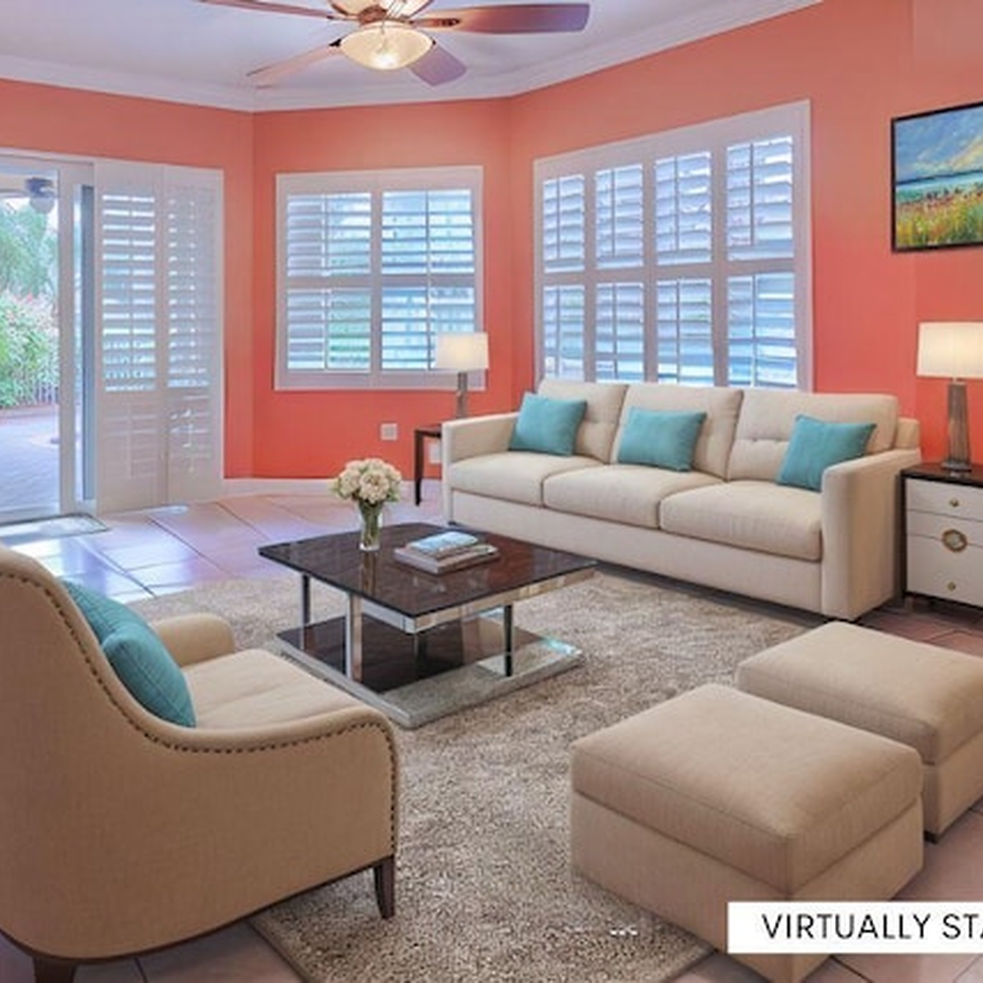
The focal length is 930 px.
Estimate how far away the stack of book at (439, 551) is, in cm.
353.7
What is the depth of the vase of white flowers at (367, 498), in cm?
354.9
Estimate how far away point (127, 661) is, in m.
1.761
